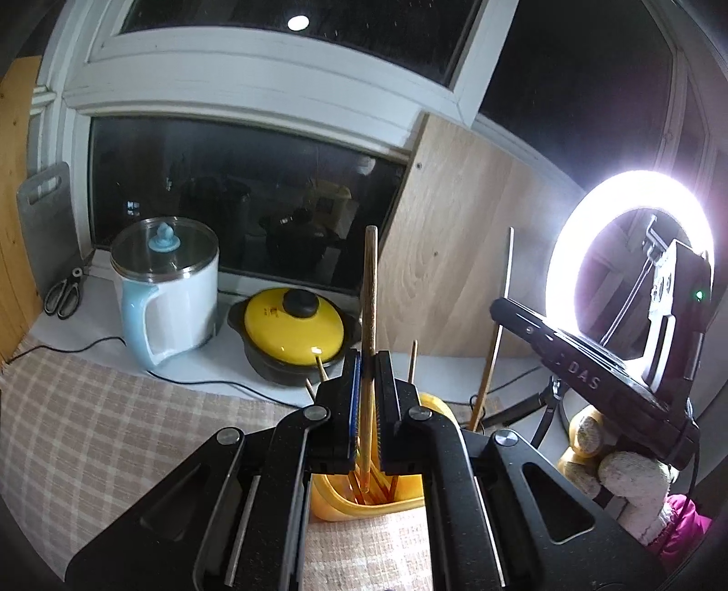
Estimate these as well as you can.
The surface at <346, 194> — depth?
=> approximately 18.1 inches
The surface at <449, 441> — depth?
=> approximately 2.5 inches
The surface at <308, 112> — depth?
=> approximately 12.6 inches
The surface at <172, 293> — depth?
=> approximately 10.9 inches
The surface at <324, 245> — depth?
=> approximately 19.8 inches
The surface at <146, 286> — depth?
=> approximately 9.8 inches
